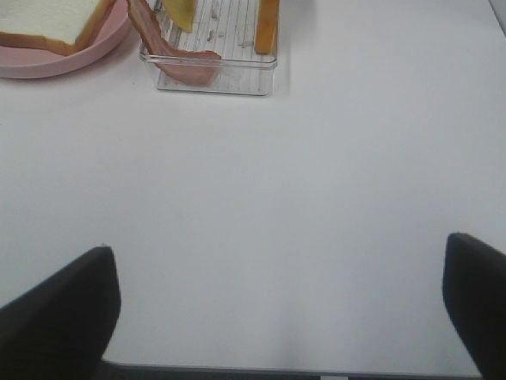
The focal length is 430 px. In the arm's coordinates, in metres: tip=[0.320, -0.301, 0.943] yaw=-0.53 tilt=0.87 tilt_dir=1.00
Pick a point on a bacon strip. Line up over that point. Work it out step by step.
Bacon strip: pixel (142, 17)
Spot straight below the gripper: (252, 347)
Error right in the picture ≈ -0.112 m
Error up in the picture ≈ 0.283 m
Picture right, in the arm's axes = (cos(yaw), sin(yaw)) = (cos(-0.53), sin(-0.53)) = (0.863, -0.506)
Picture up, in the arm's axes = (-sin(yaw), cos(yaw)) = (0.506, 0.863)
Move = error right × picture right + error up × picture up = -0.112 × (0.863, -0.506) + 0.283 × (0.506, 0.863) = (0.047, 0.301) m
Target = tip + move = (0.320, -0.301) + (0.047, 0.301) = (0.367, 0.000) m
Distance to move = √(0.047² + 0.301²) = 0.305 m
Lined up before the move (within 0.02 m)? 0.305 ≥ 0.02, so no
